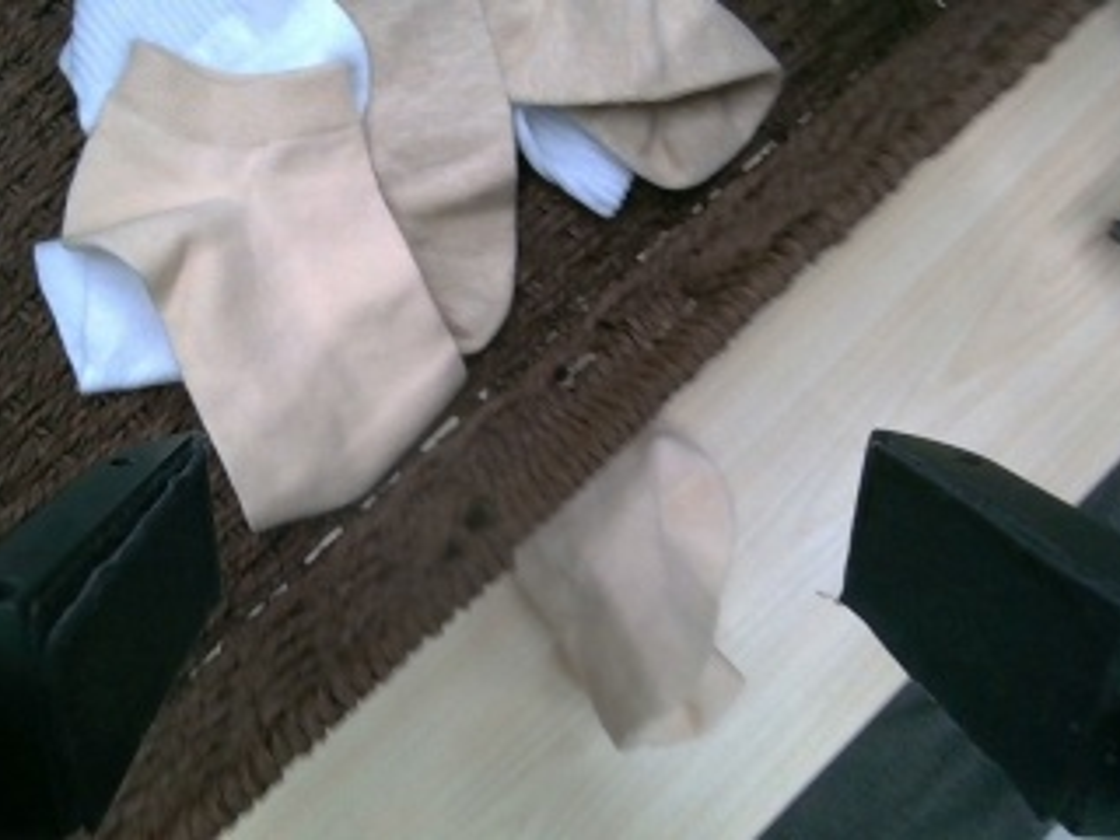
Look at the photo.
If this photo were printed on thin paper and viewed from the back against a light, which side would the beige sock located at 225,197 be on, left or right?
right
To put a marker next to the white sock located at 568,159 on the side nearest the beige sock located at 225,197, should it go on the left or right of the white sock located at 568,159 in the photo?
left
